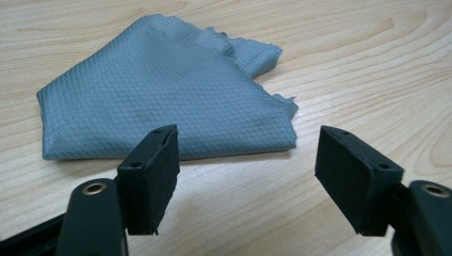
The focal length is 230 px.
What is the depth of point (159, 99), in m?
0.130
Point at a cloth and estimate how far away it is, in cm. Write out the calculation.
Position in the image: (164, 96)
Endpoints: (43, 87), (262, 87)
Span in pixels = 262 - 43 = 219 px
Actual span: about 13.4 cm
Depth = focal length * actual span / span in pixels = 230 * 13.4 / 219 = 14.1 cm
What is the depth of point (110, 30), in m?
0.193
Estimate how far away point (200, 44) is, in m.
0.161
